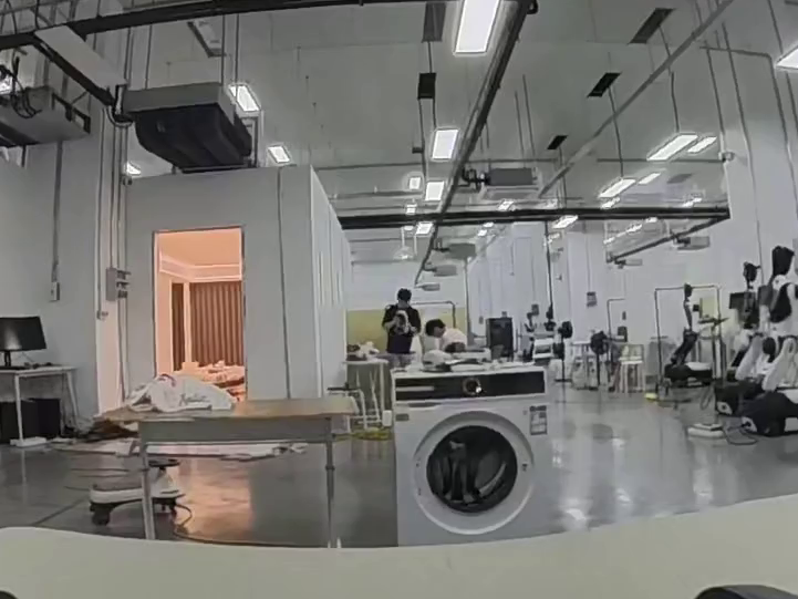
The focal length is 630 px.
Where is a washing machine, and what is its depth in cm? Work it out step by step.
Location: (468, 430)
Endpoints: (395, 455), (546, 452)
Span in the image = sqrt((546 - 395)^2 + (455 - 452)^2) = 151 px
Physical span: about 58.5 cm
Depth = focal length * physical span / span in the image = 630 * 58.5 / 151 = 244.1 cm
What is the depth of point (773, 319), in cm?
463.8
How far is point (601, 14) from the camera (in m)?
7.81
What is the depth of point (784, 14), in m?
6.71
